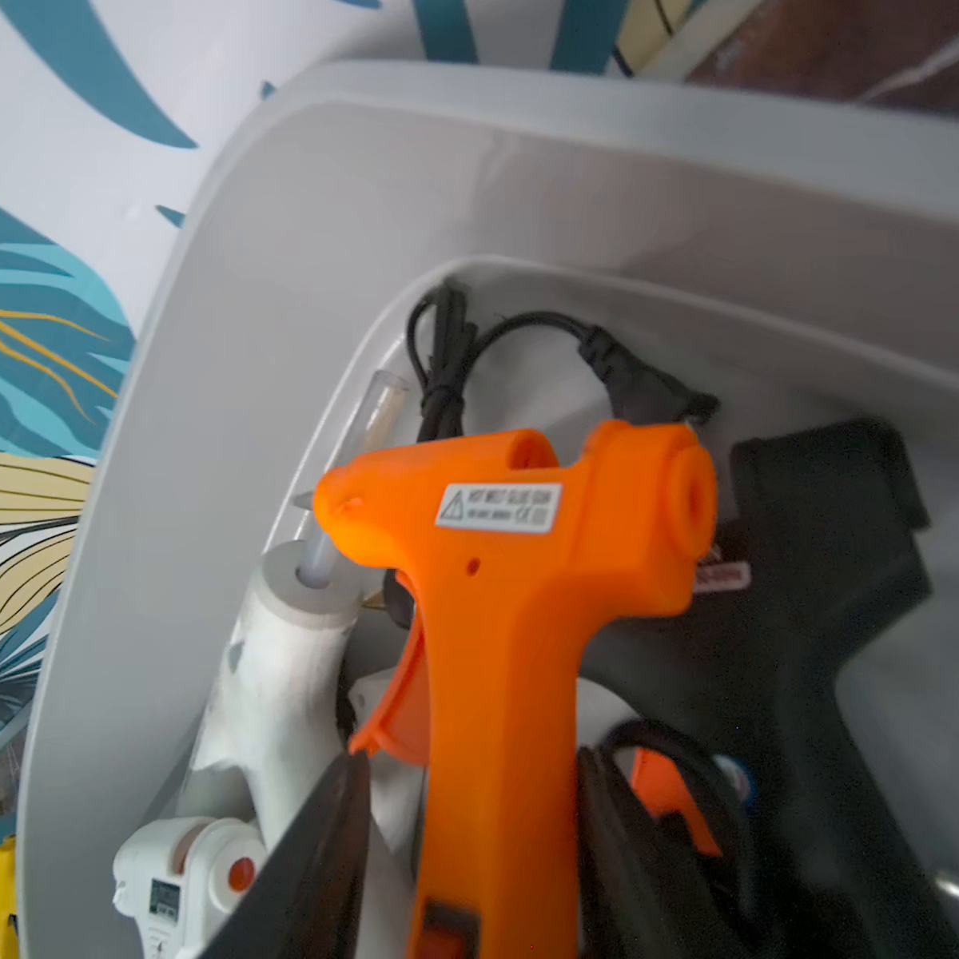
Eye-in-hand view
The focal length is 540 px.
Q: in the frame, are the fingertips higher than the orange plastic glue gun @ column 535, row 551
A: no
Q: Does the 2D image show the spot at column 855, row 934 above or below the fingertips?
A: below
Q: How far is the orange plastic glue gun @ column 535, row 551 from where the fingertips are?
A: 0.043 metres
